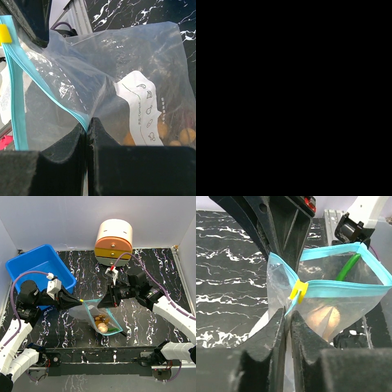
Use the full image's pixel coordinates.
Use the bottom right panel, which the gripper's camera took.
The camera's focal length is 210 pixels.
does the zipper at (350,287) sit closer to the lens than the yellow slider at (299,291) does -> no
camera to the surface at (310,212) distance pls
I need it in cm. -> 22.7 cm
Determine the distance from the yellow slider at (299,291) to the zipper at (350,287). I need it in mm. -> 56 mm
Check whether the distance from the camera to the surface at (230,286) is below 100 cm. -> yes
